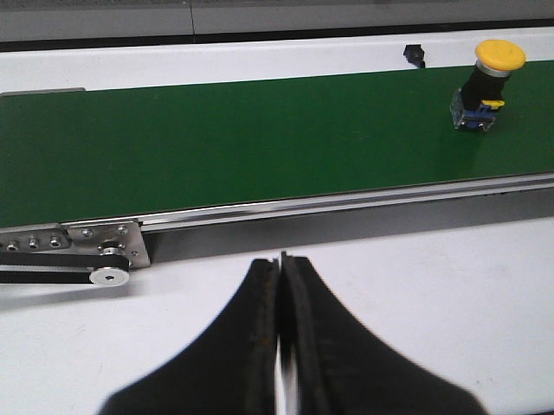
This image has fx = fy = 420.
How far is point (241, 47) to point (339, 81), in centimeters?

20.6 cm

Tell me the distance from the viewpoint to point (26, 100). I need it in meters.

0.386 m

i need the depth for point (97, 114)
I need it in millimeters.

378 mm

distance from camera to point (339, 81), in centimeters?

42.2 cm

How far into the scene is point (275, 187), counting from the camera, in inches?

13.2 in

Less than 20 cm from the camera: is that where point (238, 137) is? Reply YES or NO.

NO

